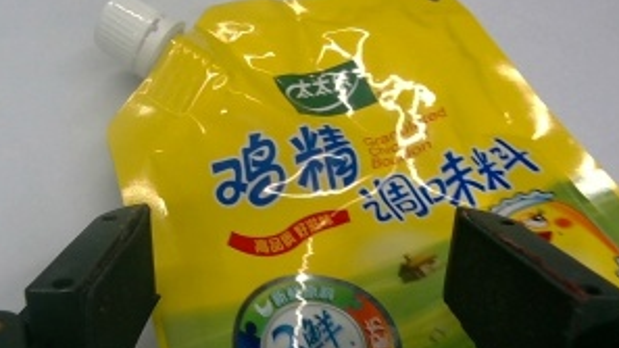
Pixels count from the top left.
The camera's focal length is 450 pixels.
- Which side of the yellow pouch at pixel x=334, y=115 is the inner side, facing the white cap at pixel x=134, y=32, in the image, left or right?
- Left
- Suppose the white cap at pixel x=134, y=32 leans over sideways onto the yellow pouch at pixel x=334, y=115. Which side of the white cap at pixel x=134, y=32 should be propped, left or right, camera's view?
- Right
